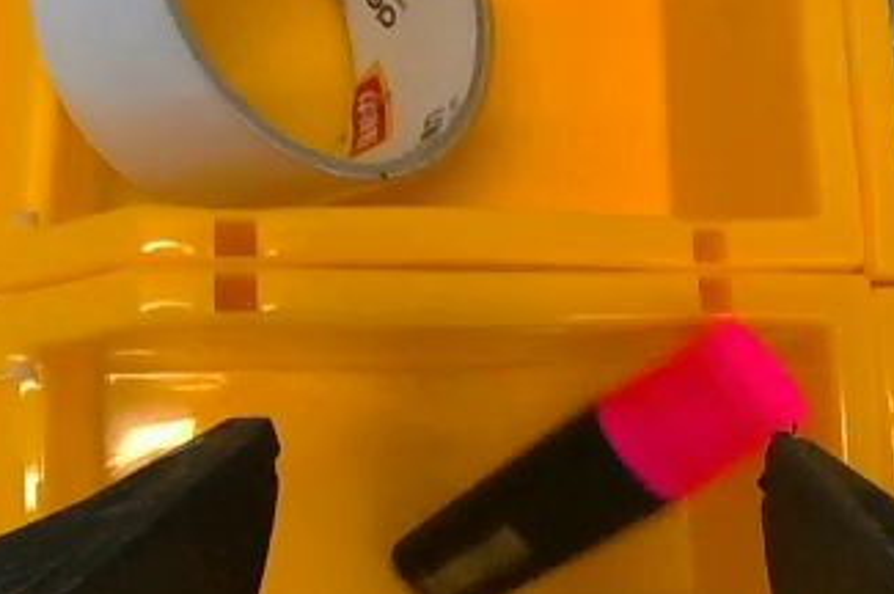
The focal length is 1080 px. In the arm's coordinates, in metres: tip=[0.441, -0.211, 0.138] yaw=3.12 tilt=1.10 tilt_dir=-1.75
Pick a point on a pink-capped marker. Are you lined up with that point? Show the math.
Pink-capped marker: at (529, 532)
Going straight down, the gripper lands at: (384, 489)
Gap right in the image ≈ 0.023 m
Gap up in the image ≈ -0.010 m
Image right, in the arm's axes = (cos(yaw), sin(yaw)) = (cos(3.12), sin(3.12)) = (-1.000, 0.022)
Image up, in the arm's axes = (-sin(yaw), cos(yaw)) = (-0.022, -1.000)
Move = gap right × image right + gap up × image up = 0.023 × (-1.000, 0.022) + (-0.010) × (-0.022, -1.000) = (-0.023, 0.011) m
Target = tip + move = (0.441, -0.211) + (-0.023, 0.011) = (0.418, -0.200) m
Distance to move = √((-0.023)² + 0.011²) = 0.025 m
Lined up (within 0.02 m)? 0.025 ≥ 0.02, so no
